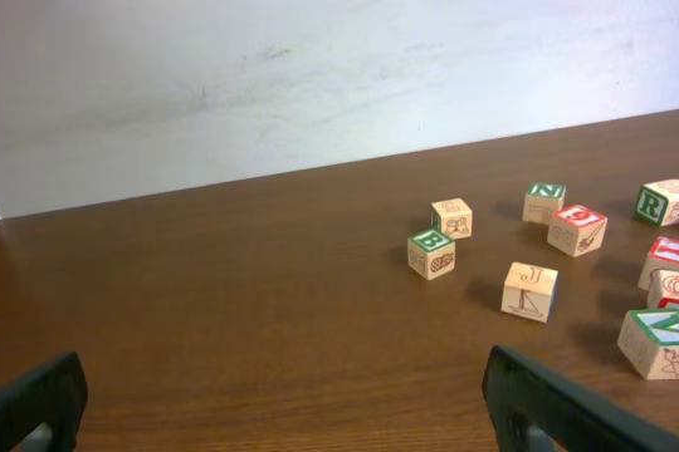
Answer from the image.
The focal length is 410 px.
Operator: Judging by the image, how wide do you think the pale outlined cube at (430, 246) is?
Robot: 4.0 cm.
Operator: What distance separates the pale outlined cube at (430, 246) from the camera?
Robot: 35.9 cm.
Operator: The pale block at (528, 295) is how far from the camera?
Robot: 29.7 cm.
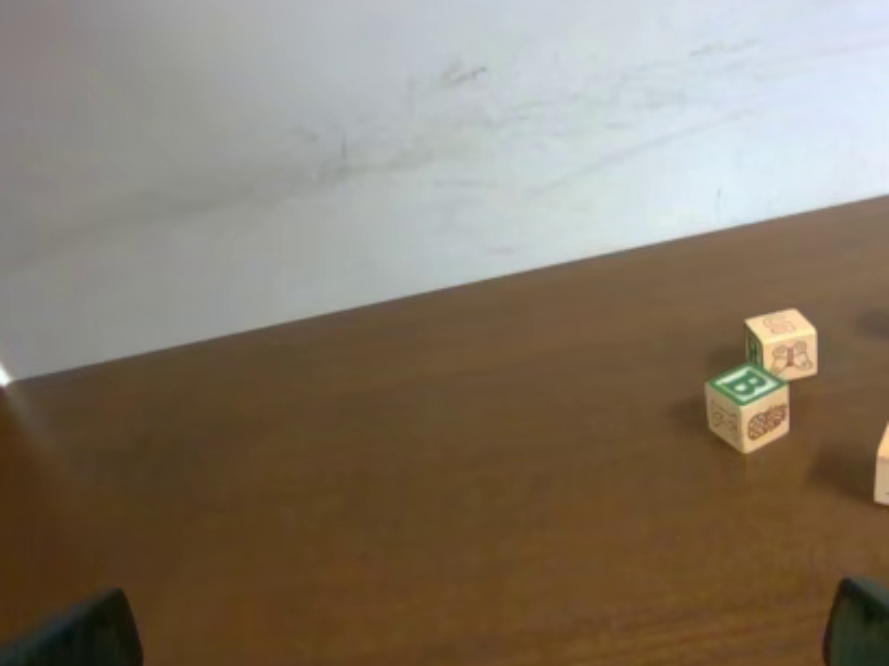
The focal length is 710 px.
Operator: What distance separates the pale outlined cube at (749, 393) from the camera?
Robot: 35.6 cm.
